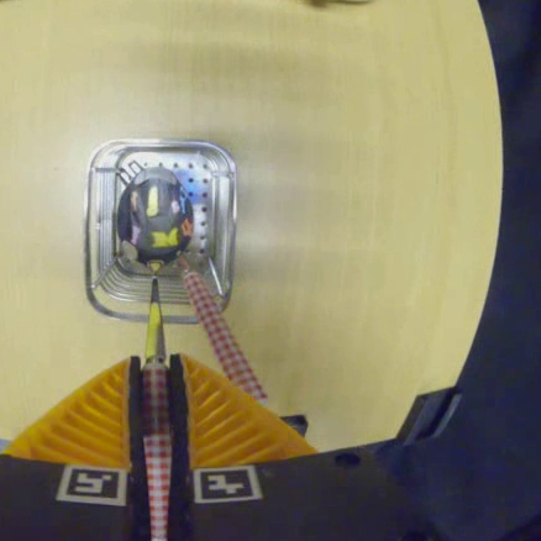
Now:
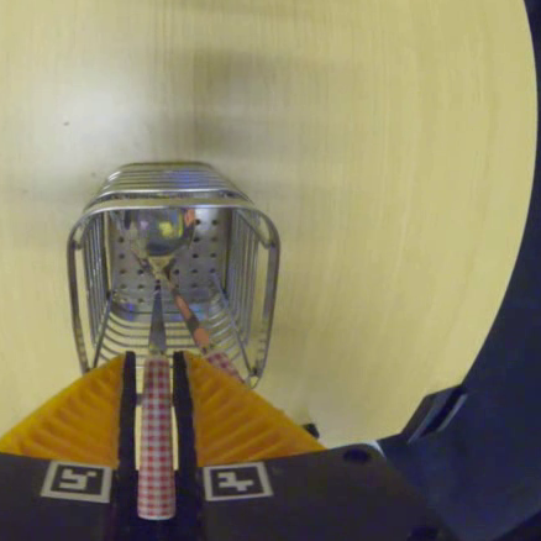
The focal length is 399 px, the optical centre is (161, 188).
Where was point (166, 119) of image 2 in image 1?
[174, 129]
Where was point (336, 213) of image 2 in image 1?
[312, 203]
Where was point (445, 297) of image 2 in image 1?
[427, 291]
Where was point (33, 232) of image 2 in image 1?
[60, 222]
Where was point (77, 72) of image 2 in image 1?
[104, 85]
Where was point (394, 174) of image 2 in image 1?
[364, 172]
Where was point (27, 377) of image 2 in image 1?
[36, 349]
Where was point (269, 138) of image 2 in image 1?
[253, 139]
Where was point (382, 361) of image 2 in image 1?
[369, 354]
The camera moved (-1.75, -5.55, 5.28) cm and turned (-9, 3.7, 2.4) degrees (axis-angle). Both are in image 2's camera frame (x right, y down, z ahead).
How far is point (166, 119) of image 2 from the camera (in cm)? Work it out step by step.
In image 1: (174, 129)
Lens distortion: too large to triangulate
Depth ≈ 22.7 cm
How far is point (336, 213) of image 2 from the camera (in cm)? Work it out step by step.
In image 1: (312, 203)
Lens distortion: too large to triangulate
Depth ≈ 23.8 cm
